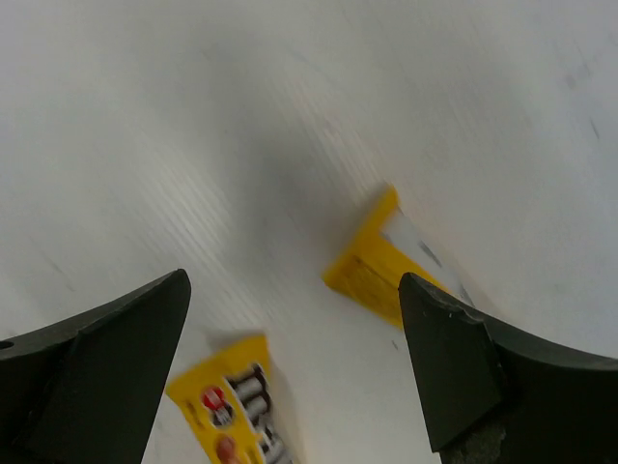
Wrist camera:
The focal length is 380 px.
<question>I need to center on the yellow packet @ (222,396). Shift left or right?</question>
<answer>Left</answer>
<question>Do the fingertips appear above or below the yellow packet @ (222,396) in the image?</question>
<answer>Above</answer>
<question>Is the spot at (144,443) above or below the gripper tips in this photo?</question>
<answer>Below</answer>
